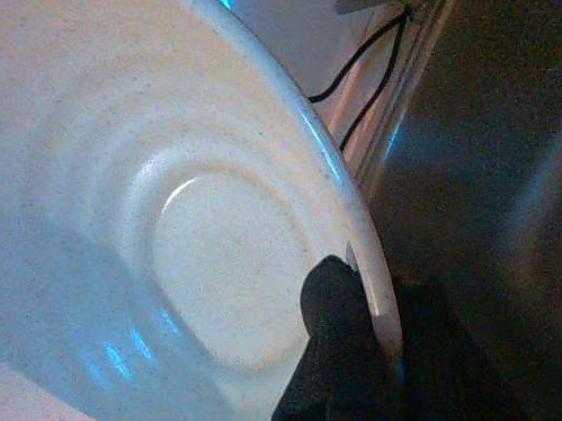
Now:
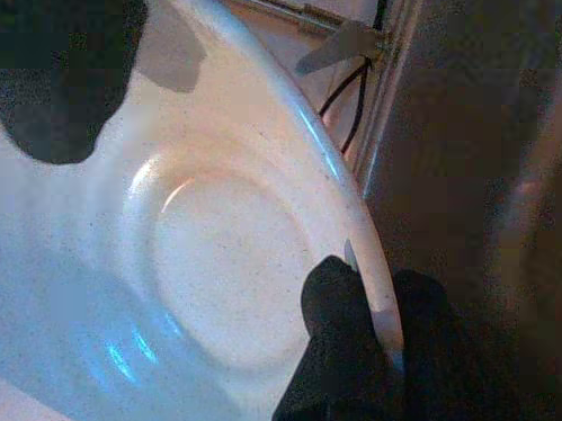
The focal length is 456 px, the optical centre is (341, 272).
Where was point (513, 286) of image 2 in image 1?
[528, 262]
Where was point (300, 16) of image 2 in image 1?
out of view
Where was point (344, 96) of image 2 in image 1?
[377, 46]
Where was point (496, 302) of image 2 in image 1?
[510, 276]
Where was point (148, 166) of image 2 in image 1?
moved
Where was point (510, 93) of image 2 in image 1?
[553, 63]
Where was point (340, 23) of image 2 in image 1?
out of view
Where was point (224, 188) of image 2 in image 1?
moved
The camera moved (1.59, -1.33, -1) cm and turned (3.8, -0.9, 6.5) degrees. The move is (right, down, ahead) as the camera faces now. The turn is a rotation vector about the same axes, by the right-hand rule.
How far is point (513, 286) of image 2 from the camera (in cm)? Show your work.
Same point in image 1: (528, 262)
Lens distortion: small
Without the rotation = (528, 262) rotated by (-3.8, 0.9, -6.5) degrees = (536, 271)
Shift in x = 536 - 513 = 23 px
Pixels from centre = 536 - 341 = 195 px
Depth = (focal length * move right - pixels from centre * move ahead) / shift = (456 * 1.59 - 195 * (-1)) / 23 = (725.04 - (-195)) / 23 = 920.04 / 23 = 40.0 cm
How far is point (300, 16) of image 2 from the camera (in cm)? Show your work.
Same point in image 1: out of view, so can't triangulate
Depth ~ 40.7 cm
